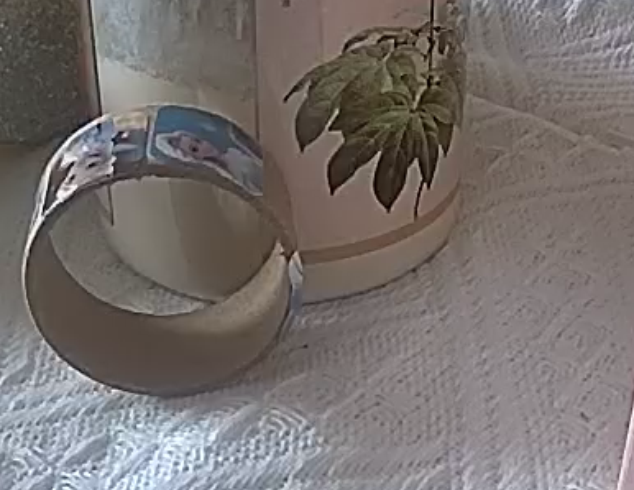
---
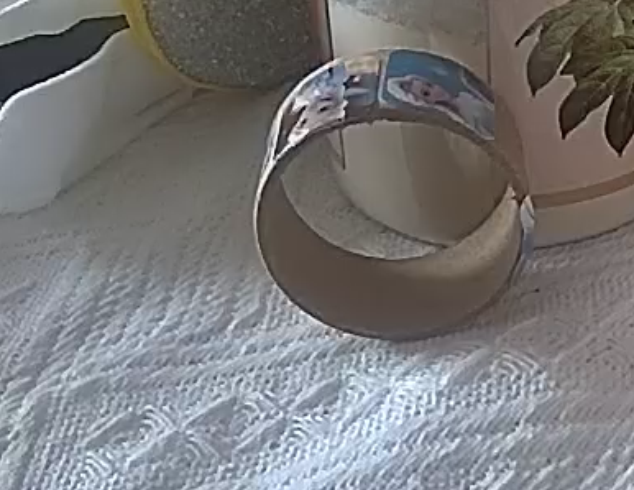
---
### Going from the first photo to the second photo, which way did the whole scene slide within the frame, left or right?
right

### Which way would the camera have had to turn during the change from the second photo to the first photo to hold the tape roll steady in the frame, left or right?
left

